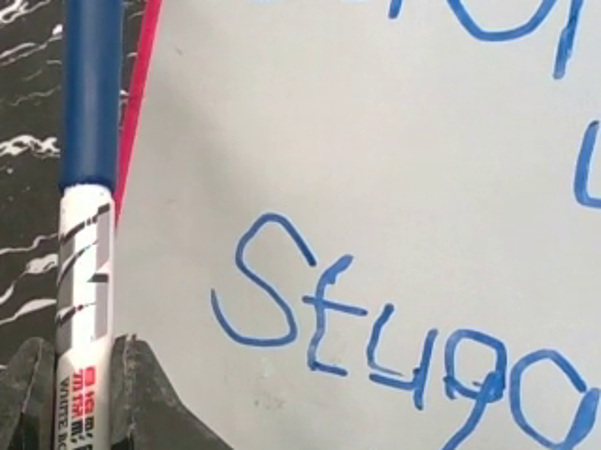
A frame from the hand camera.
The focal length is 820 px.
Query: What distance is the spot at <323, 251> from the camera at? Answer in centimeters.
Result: Estimated at 27.0 cm.
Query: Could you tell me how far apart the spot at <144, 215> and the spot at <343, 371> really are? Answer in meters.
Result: They're about 0.092 m apart.
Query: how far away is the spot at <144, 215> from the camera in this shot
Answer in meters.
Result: The camera is 0.299 m from the spot at <144, 215>.
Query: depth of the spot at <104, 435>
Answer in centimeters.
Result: It's about 12.4 cm away.
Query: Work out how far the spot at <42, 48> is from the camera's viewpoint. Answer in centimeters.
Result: Roughly 56.9 cm from the viewpoint.
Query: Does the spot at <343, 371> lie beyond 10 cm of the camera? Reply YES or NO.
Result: YES
